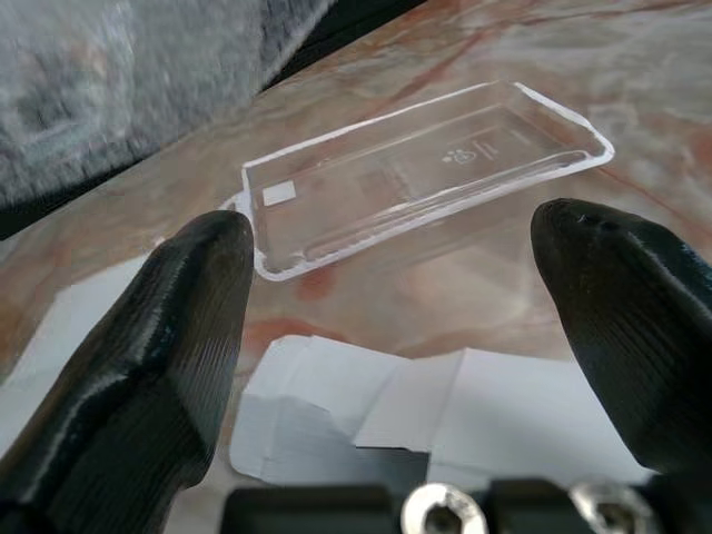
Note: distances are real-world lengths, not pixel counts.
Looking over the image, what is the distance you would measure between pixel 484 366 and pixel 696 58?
9.85 inches

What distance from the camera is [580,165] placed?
0.21 meters

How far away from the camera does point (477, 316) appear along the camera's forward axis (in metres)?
0.16

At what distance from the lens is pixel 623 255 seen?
0.224 ft

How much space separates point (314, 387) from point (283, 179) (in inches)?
6.38

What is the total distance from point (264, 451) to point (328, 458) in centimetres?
2.3

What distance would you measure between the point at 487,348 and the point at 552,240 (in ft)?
0.23

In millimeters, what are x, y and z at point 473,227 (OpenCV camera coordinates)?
(53, -16, 198)

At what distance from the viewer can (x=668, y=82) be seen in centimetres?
24.7

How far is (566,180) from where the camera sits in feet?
0.67

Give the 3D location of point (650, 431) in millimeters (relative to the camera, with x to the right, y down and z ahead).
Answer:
(44, 25, 66)

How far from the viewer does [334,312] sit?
0.605ft

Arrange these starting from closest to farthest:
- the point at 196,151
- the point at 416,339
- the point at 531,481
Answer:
1. the point at 531,481
2. the point at 416,339
3. the point at 196,151

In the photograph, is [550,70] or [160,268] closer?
[160,268]

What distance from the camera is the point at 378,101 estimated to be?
0.34 m

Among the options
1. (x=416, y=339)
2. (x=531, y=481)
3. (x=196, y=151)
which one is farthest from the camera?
(x=196, y=151)

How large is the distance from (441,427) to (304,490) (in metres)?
0.07

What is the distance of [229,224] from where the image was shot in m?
0.09

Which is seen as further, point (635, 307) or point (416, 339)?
point (416, 339)

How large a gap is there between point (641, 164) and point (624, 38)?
0.16m

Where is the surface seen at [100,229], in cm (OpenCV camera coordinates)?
(-17.5, -2.3, 30.9)

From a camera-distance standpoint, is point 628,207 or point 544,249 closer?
point 544,249

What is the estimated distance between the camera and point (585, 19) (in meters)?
0.35
